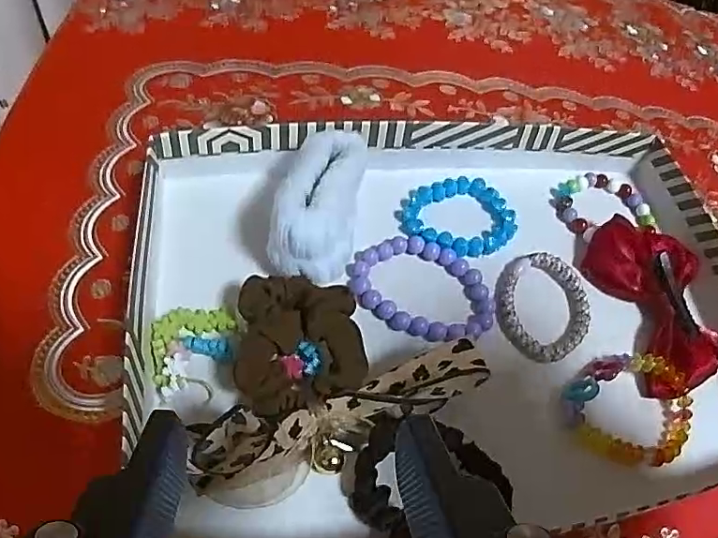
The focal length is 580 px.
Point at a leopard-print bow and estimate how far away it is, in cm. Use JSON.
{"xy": [250, 459], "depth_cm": 21.5}
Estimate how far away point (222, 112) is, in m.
0.371
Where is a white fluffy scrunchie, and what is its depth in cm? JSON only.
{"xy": [319, 193], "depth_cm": 26.4}
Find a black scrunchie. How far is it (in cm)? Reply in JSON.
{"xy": [370, 498], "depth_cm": 22.4}
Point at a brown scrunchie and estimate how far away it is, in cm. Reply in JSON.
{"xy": [282, 311], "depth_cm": 25.3}
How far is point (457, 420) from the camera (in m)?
0.251
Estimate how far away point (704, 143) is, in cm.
38.3
